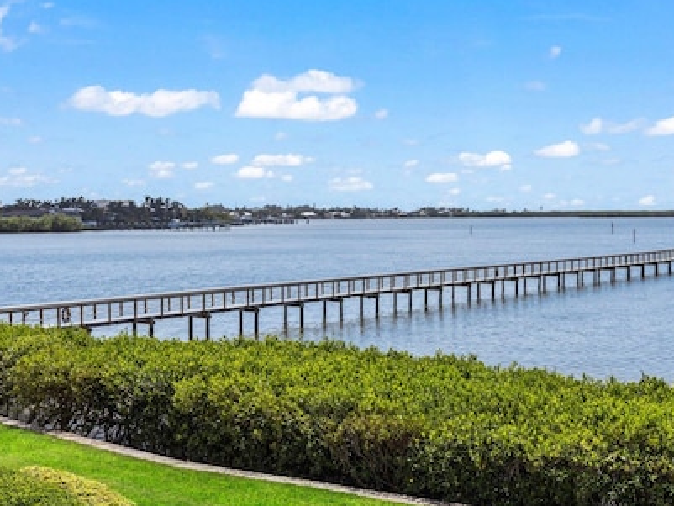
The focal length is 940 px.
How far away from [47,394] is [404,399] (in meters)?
6.10

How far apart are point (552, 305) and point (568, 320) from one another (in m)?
7.26

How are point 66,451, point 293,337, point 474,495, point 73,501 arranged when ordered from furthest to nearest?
point 293,337, point 66,451, point 474,495, point 73,501

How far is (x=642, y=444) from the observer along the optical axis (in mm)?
10004

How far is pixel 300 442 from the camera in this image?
39.4ft

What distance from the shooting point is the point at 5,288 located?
6947 cm

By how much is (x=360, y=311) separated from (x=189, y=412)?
118 ft

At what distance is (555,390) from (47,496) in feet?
21.5

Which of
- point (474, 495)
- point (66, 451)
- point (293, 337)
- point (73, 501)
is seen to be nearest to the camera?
point (73, 501)

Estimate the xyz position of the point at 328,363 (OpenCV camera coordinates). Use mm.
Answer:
(-119, 1653, 14036)

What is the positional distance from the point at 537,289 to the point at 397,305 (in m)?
13.5

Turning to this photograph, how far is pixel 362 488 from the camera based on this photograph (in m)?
11.5

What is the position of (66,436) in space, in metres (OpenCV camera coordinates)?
(-3.94, 2.68, 14.05)

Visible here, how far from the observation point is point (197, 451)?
12986 millimetres

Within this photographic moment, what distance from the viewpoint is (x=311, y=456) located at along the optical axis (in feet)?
39.1

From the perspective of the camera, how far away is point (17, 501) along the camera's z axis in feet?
29.9

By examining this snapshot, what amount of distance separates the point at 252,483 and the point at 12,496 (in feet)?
10.1

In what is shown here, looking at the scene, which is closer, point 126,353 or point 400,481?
point 400,481

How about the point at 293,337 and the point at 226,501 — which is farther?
the point at 293,337

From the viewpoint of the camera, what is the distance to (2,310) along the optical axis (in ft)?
101

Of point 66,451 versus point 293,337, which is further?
point 293,337

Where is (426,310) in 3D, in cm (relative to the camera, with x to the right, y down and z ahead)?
(499, 320, 5226)

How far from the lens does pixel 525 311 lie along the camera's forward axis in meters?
52.4
